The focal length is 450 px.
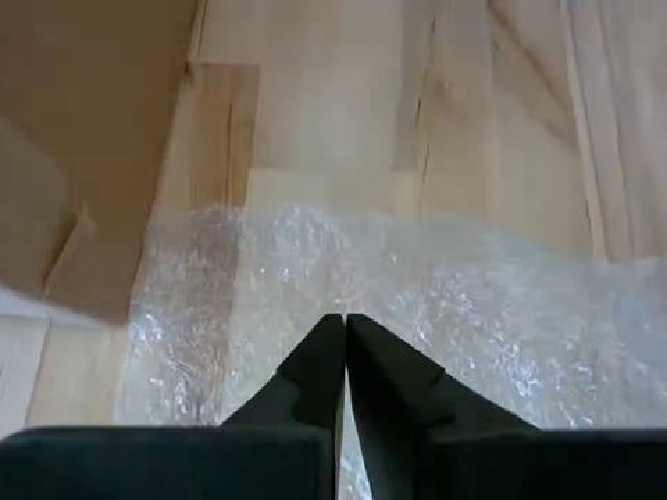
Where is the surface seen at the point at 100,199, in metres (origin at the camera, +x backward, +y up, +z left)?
(-0.186, 0.022, 0.100)

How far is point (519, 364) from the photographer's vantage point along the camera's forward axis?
0.229 metres

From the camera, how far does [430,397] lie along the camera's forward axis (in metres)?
0.065

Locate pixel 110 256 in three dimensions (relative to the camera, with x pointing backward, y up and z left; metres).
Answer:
(-0.199, -0.003, 0.102)

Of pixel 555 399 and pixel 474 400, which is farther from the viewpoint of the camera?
pixel 555 399

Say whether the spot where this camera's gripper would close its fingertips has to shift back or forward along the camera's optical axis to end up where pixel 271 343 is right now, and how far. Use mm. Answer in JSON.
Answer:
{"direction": "forward", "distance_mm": 116}

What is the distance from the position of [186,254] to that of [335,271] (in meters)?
0.081

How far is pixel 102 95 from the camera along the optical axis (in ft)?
0.593

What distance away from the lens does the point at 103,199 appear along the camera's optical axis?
0.620 ft

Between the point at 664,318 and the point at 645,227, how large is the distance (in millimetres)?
50

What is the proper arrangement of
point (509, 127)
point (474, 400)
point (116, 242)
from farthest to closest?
point (509, 127), point (116, 242), point (474, 400)

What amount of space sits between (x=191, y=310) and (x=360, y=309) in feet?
0.289

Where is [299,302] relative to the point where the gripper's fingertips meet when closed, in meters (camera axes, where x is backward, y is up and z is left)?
(-0.124, -0.007, 0.021)

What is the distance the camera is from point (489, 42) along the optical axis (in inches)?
11.62

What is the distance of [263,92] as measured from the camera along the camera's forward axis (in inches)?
10.85

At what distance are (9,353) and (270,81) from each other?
0.695 ft

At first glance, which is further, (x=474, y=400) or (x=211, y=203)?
(x=211, y=203)

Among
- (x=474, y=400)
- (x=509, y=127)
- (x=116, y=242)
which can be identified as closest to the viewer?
(x=474, y=400)

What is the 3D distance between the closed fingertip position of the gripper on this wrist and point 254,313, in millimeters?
129

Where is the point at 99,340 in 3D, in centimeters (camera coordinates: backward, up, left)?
(-22.2, -4.7, 12.0)

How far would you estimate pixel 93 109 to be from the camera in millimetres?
174

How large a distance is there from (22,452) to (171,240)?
8.66 inches

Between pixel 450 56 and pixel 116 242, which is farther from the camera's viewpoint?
pixel 450 56

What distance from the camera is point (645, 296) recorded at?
0.796ft

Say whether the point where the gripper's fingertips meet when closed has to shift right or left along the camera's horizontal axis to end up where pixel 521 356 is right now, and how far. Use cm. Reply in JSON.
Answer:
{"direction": "right", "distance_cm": 9.1}

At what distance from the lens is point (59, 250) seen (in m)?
0.158

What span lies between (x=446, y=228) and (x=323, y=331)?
174 mm
